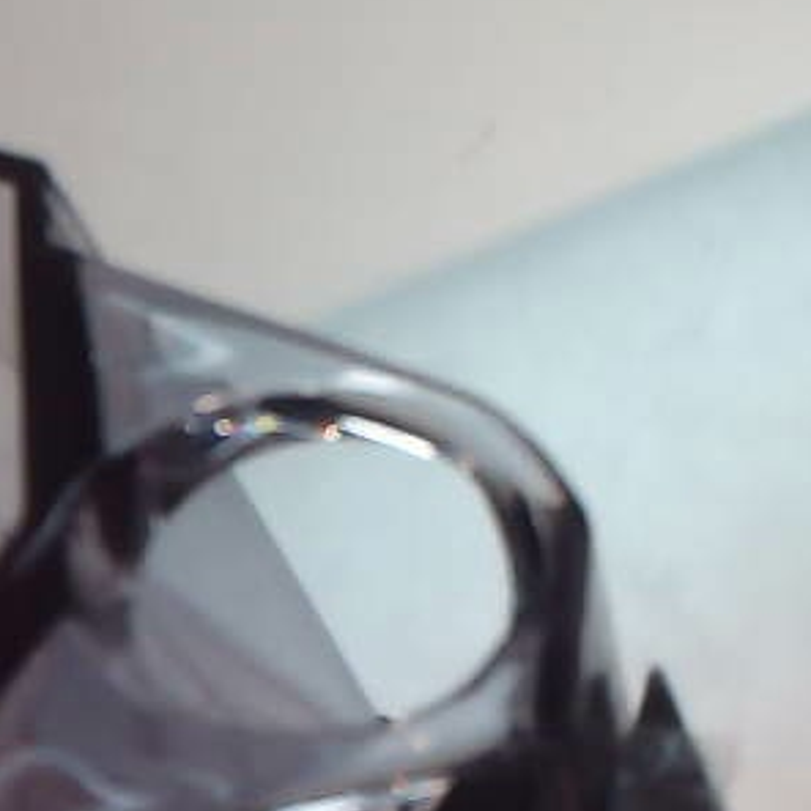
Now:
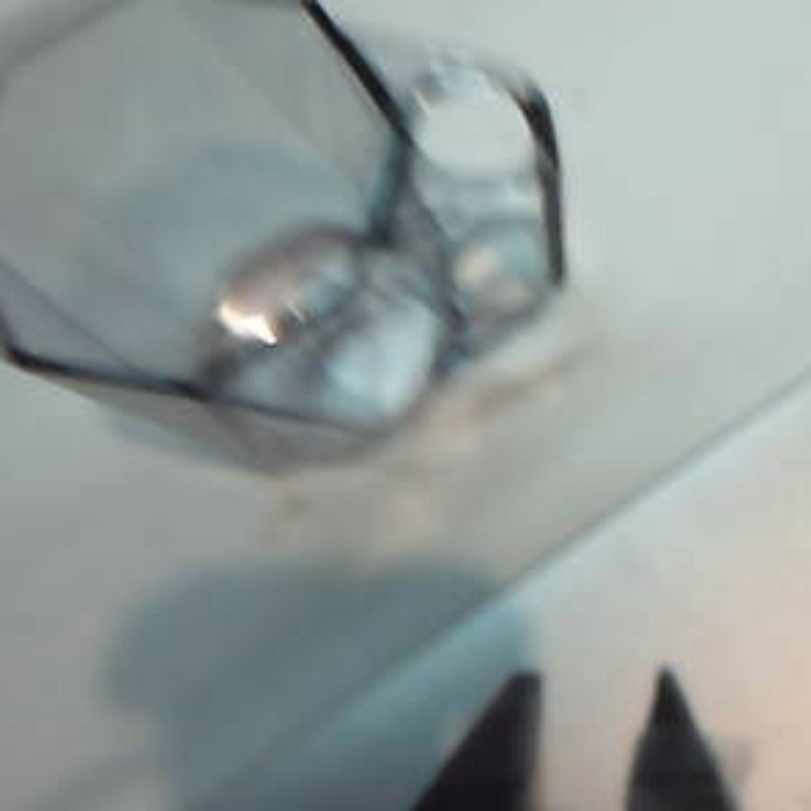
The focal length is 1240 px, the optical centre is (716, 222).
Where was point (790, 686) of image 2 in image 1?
out of view
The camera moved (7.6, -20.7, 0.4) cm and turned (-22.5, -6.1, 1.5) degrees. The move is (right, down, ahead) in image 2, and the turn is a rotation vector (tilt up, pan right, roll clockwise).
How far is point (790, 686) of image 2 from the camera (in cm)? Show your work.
In image 1: out of view, so can't triangulate
Estimated depth ≈ 26.6 cm
